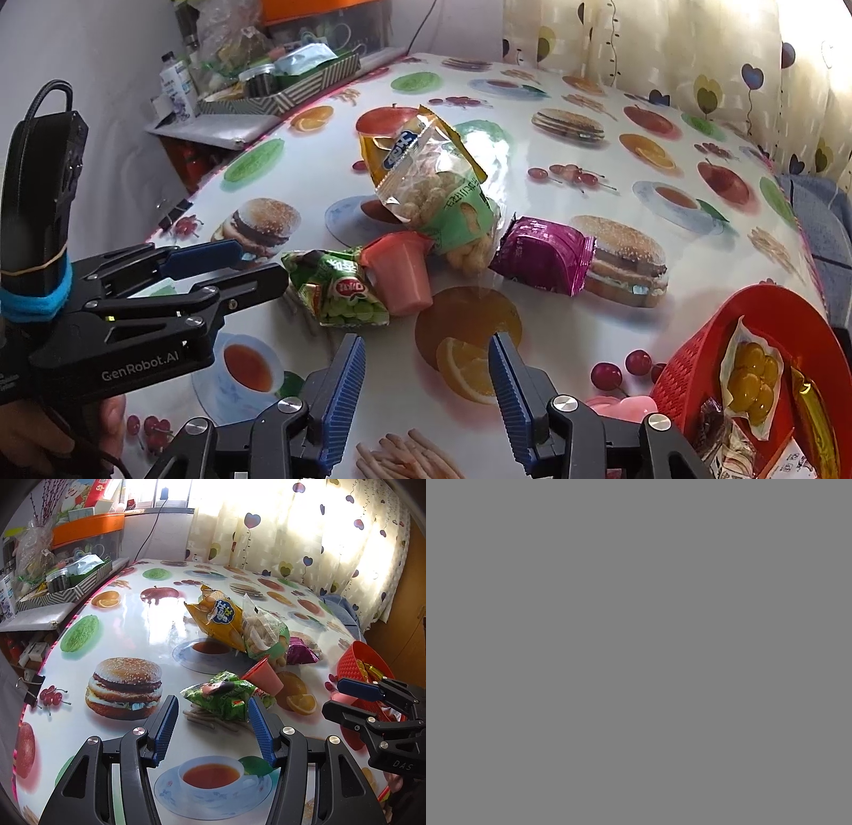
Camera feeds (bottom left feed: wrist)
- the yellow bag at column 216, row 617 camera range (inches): 8.2
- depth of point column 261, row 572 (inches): 22.5
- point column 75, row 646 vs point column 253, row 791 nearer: point column 253, row 791
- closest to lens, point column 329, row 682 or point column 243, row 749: point column 243, row 749
